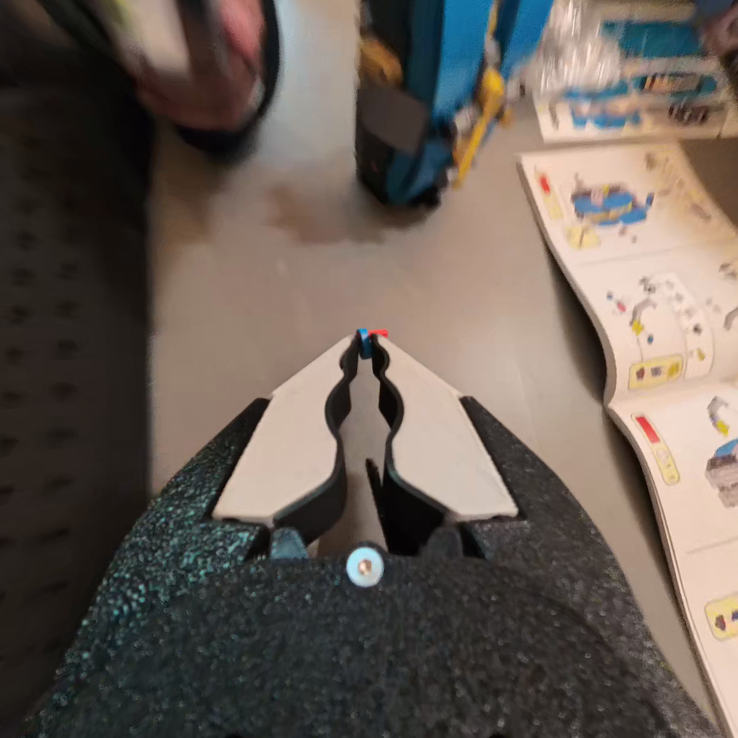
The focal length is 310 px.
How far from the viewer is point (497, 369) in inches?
7.54

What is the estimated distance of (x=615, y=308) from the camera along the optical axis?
0.186 metres

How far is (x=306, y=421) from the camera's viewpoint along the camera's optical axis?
86mm

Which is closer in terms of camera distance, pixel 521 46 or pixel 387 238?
pixel 521 46

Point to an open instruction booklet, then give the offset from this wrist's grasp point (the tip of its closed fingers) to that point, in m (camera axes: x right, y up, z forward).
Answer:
[655, 359], offset (0.168, -0.010, 0.029)

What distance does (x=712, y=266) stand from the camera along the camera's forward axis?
7.84 inches

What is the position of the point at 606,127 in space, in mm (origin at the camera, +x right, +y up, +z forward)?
(182, 185, 237)

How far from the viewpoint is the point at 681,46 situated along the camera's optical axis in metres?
0.261

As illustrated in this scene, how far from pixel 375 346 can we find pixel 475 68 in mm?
121

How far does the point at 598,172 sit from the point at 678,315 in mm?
119

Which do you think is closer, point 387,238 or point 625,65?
point 387,238

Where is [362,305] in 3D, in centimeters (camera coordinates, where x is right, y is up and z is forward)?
(-0.4, 4.0, 19.5)

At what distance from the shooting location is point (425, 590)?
0.160 feet

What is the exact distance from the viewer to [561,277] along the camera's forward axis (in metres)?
0.208

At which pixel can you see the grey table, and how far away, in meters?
(459, 287), 0.202 meters

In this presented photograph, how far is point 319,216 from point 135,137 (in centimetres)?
12.2

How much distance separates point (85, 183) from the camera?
0.175m

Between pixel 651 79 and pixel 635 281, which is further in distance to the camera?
pixel 651 79

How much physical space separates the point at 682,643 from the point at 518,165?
304 millimetres
